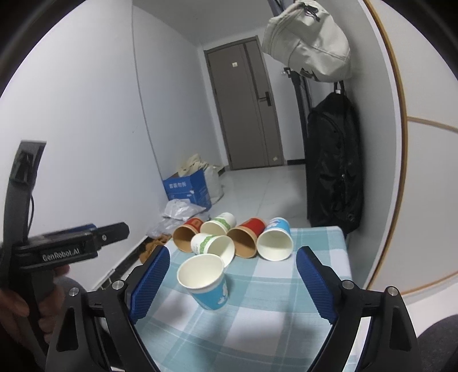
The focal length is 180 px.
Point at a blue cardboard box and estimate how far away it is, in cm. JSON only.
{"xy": [191, 187], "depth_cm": 134.3}
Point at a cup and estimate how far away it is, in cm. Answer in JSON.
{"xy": [201, 274], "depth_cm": 25.6}
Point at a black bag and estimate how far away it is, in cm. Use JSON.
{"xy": [334, 160], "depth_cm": 37.7}
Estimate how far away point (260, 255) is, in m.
0.351
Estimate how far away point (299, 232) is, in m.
0.387
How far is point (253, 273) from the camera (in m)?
0.307
